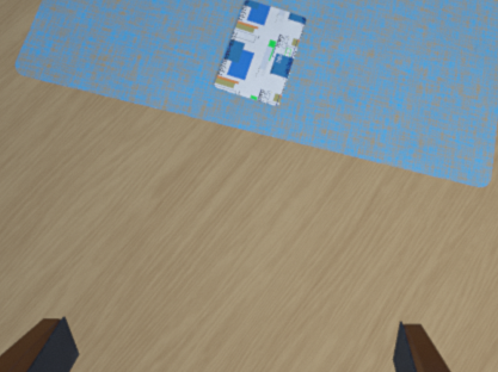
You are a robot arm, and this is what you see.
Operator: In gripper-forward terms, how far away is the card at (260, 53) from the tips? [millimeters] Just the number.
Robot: 276
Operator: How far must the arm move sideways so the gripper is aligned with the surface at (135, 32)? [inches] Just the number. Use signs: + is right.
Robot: -4.5
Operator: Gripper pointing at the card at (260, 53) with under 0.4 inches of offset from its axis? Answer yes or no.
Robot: No.
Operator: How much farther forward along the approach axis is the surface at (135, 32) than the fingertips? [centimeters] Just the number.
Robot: 27.7
